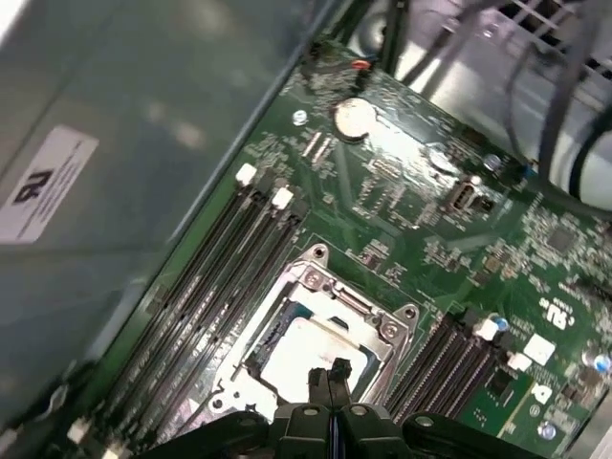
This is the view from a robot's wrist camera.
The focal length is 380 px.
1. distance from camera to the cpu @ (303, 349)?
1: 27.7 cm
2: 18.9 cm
2
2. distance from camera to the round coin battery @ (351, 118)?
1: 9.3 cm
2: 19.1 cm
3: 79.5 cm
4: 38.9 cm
2
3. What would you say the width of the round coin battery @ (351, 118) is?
2.2 cm.
